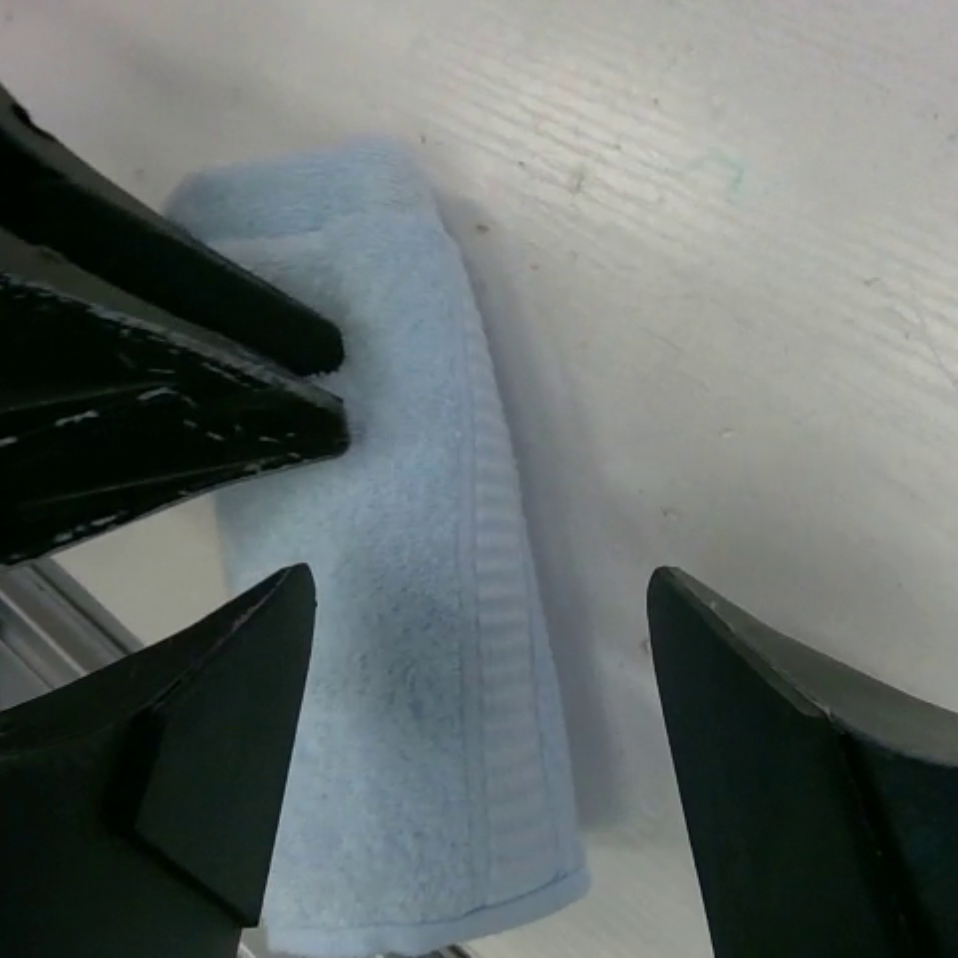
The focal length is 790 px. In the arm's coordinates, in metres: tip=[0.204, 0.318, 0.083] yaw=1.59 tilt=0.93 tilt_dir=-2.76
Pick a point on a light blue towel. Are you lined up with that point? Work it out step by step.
Light blue towel: at (428, 823)
Spot straight below the gripper: (595, 551)
Offset right in the image: about -0.015 m
Offset up in the image: about -0.052 m
Image right, in the arm's axes = (cos(yaw), sin(yaw)) = (cos(1.59), sin(1.59)) = (-0.019, 1.000)
Image up, in the arm's axes = (-sin(yaw), cos(yaw)) = (-1.000, -0.019)
Move = offset right * image right + offset up * image up = -0.015 * (-0.019, 1.000) + (-0.052) * (-1.000, -0.019) = (0.052, -0.014) m
Goal = tip + move = (0.204, 0.318) + (0.052, -0.014) = (0.256, 0.304) m
Distance to move = sqrt(0.052^2 + (-0.014)^2) = 0.054 m
Lined up (within 0.02 m)? 0.054 >= 0.02, so no
